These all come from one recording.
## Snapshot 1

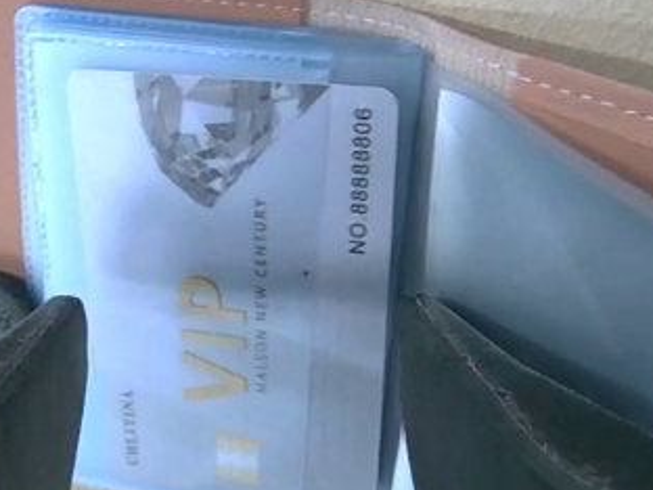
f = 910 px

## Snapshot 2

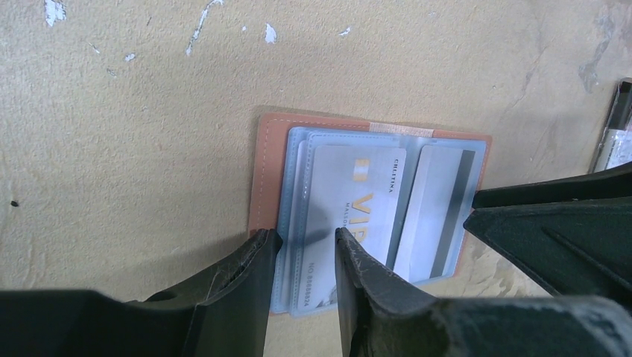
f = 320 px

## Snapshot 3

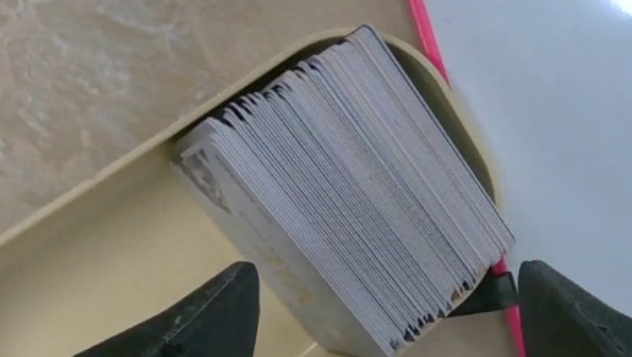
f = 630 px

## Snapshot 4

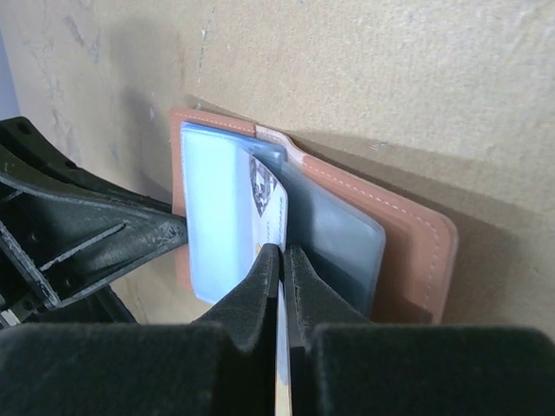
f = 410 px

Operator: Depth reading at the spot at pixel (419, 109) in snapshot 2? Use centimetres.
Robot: I'd say 18.0 cm.
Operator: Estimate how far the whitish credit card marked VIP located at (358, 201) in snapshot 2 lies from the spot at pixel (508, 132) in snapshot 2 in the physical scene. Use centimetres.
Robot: Approximately 13.9 cm.
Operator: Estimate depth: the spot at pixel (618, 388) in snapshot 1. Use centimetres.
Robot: Estimated at 12.2 cm.
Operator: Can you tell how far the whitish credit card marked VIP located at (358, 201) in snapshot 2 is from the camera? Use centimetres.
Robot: That's 16.0 cm.
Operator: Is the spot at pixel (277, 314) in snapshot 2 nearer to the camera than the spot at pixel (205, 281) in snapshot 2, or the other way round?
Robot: The spot at pixel (205, 281) in snapshot 2 sits closer.
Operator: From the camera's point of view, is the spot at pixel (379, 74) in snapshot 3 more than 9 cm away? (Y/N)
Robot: Y
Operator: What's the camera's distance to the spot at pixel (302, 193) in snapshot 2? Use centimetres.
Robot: The spot at pixel (302, 193) in snapshot 2 sits about 14.5 cm away.
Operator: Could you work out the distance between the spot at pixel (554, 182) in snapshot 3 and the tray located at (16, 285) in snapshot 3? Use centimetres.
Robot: Around 18.5 cm.
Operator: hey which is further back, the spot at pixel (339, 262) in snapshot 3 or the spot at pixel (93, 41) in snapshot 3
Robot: The spot at pixel (93, 41) in snapshot 3 is further away.
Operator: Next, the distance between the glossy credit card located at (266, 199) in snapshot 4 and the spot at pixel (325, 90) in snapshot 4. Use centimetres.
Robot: It's about 4.9 cm.
